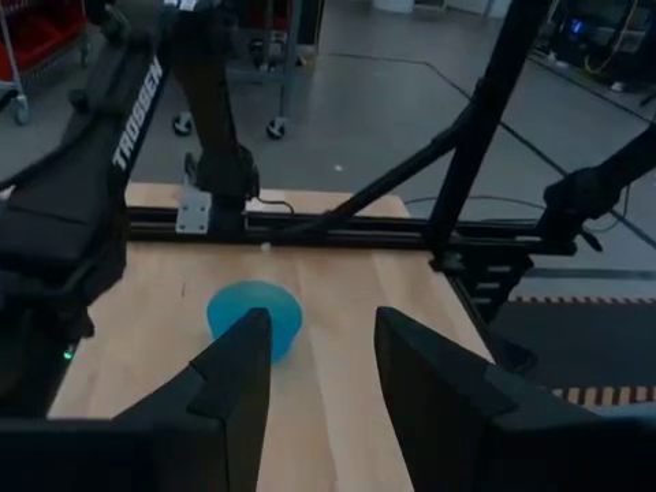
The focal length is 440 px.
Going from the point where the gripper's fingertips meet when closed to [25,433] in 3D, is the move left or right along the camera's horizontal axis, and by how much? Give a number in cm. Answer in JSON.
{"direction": "left", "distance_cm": 2.4}

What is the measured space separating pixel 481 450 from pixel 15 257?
267mm

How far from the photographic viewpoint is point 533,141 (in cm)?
369.1

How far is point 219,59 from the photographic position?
1.350 feet

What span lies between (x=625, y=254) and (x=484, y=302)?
1979 millimetres

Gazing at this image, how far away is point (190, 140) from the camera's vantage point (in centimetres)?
274.6

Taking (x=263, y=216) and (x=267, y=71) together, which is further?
(x=267, y=71)

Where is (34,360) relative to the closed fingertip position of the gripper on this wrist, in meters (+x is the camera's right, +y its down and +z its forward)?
(-0.162, 0.043, 0.119)

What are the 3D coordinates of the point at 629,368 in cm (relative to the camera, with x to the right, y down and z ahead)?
(111.6, 45.6, 173.7)

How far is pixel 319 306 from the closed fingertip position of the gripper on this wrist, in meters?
0.538

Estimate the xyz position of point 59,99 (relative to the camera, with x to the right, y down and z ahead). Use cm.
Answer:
(-184.8, -101.4, 288.0)

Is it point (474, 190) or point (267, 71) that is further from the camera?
point (267, 71)

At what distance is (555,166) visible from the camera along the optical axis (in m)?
3.306

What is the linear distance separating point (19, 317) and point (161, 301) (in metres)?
0.392

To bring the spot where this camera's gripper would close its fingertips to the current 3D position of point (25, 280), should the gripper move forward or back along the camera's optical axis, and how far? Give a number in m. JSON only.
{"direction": "forward", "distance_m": 0.120}

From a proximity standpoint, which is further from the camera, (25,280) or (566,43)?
(566,43)

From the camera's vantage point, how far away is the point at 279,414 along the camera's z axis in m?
0.492

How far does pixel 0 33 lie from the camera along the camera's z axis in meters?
2.401

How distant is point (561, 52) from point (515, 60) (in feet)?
21.459

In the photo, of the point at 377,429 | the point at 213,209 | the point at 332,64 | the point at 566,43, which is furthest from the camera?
the point at 566,43

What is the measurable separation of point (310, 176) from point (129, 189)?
182.1 cm

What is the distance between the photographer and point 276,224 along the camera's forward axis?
76.6 cm

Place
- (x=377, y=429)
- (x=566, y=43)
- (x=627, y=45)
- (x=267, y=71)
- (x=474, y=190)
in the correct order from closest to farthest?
(x=377, y=429) → (x=474, y=190) → (x=267, y=71) → (x=627, y=45) → (x=566, y=43)

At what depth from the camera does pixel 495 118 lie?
654mm

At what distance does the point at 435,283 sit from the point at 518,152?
312.5 cm

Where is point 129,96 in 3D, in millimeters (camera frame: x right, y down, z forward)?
(-138, -104, 295)

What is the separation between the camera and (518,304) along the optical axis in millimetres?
1931
